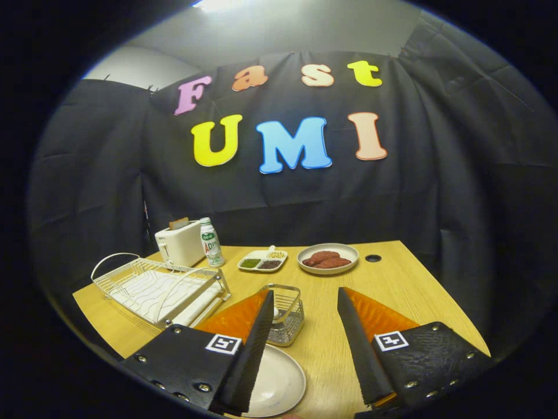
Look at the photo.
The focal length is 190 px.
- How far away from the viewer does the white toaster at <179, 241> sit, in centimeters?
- About 58.8 centimeters.
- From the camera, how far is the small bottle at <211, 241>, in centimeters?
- About 61.4 centimeters.
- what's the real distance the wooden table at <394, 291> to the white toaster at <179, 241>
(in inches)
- About 26.2 inches.
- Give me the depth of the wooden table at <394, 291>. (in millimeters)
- About 347 millimeters.
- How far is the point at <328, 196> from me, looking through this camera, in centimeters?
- About 84.5 centimeters.
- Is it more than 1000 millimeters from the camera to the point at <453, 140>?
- No.
